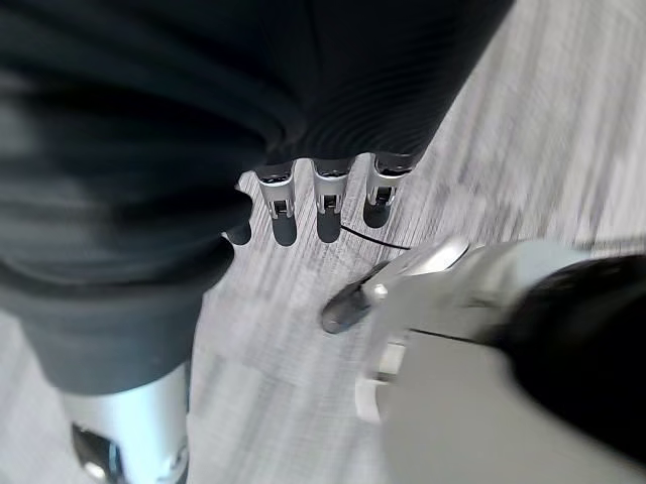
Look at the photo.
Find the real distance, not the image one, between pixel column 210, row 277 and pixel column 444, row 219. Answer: 0.66 metres
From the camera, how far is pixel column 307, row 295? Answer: 0.63 metres
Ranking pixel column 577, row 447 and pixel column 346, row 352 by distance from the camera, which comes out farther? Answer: Pixel column 346, row 352
